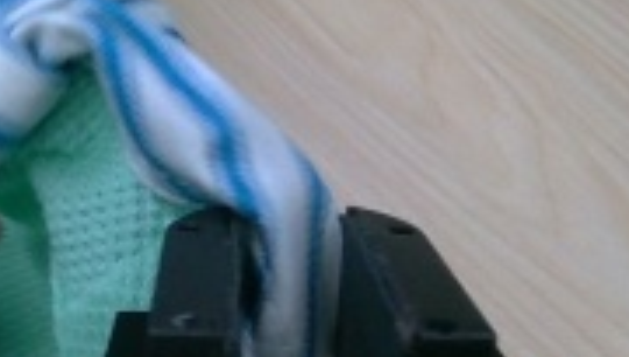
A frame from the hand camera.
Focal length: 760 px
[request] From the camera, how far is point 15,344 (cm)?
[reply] Around 14.1 centimetres
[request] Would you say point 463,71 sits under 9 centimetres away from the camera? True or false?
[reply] False
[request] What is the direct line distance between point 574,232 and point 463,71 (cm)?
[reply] Around 5.4 centimetres
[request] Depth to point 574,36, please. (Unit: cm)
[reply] Around 22.8 centimetres
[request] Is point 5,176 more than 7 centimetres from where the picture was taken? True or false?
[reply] True
